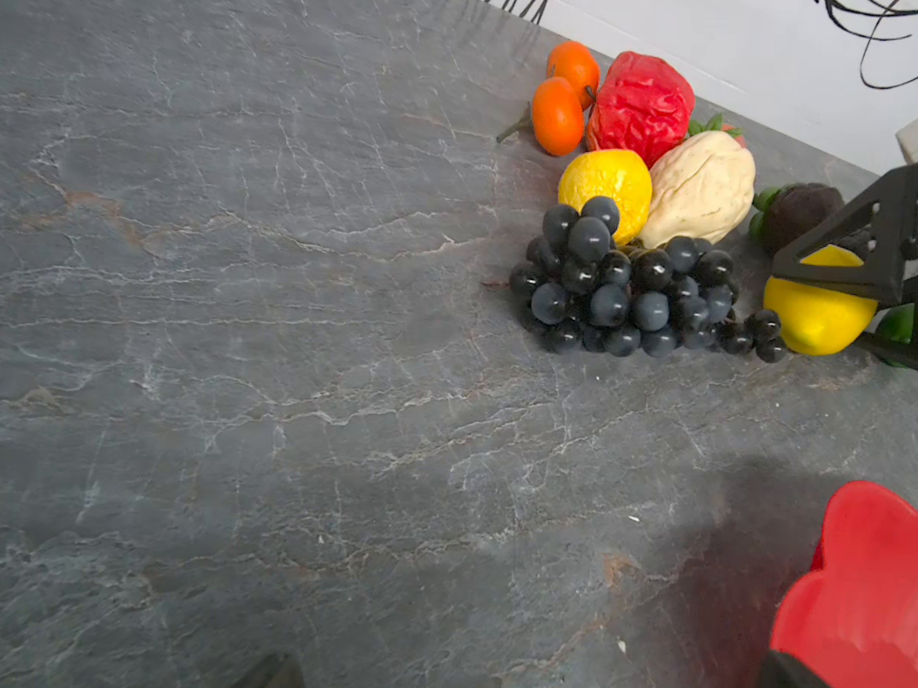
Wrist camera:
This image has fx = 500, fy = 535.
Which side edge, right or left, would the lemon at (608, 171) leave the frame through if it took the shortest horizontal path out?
Right
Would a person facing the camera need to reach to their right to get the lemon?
No
